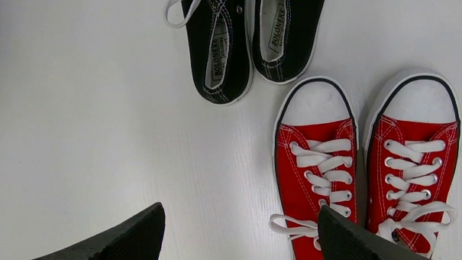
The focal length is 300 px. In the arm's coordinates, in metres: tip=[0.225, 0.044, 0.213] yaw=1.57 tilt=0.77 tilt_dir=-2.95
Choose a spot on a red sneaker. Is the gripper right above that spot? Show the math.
Red sneaker: pixel (315, 153)
Going straight down, the gripper lands at: (272, 168)
Offset right in the image ≈ 0.044 m
Offset up in the image ≈ 0.019 m
Image right, in the arm's axes = (cos(yaw), sin(yaw)) = (cos(1.57), sin(1.57)) = (0.001, 1.000)
Image up, in the arm's axes = (-sin(yaw), cos(yaw)) = (-1.000, 0.001)
Move = offset right × image right + offset up × image up = 0.044 × (0.001, 1.000) + 0.019 × (-1.000, 0.001) = (-0.019, 0.044) m
Target = tip + move = (0.225, 0.044) + (-0.019, 0.044) = (0.206, 0.088) m
Length of the move = √((-0.019)² + 0.044²) = 0.048 m
Lined up (within 0.02 m)? 0.048 ≥ 0.02, so no
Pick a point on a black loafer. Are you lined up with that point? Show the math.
Black loafer: pixel (214, 21)
Going straight down, the gripper lands at: (272, 168)
Offset right in the image ≈ -0.051 m
Offset up in the image ≈ 0.140 m
Image right, in the arm's axes = (cos(yaw), sin(yaw)) = (cos(1.57), sin(1.57)) = (0.001, 1.000)
Image up, in the arm's axes = (-sin(yaw), cos(yaw)) = (-1.000, 0.001)
Move = offset right × image right + offset up × image up = -0.051 × (0.001, 1.000) + 0.140 × (-1.000, 0.001) = (-0.140, -0.051) m
Target = tip + move = (0.225, 0.044) + (-0.140, -0.051) = (0.085, -0.007) m
Length of the move = √((-0.140)² + (-0.051)²) = 0.149 m
Lined up (within 0.02 m)? 0.149 ≥ 0.02, so no
